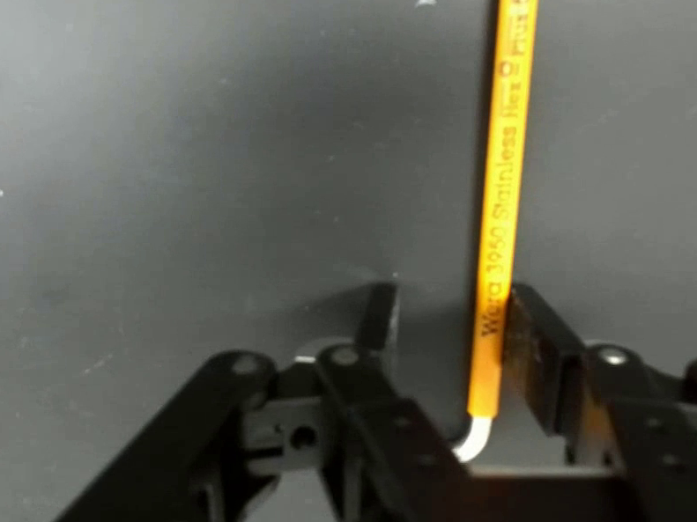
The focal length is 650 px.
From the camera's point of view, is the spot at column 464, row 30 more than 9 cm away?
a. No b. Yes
b
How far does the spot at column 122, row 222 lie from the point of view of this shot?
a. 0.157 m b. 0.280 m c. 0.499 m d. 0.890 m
a
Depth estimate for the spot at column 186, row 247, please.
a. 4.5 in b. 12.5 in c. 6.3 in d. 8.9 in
c
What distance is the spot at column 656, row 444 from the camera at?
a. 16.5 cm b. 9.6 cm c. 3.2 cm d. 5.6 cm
b
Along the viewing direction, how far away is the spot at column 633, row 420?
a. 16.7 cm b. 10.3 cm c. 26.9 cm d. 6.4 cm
b
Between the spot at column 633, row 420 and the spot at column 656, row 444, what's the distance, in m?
0.007 m
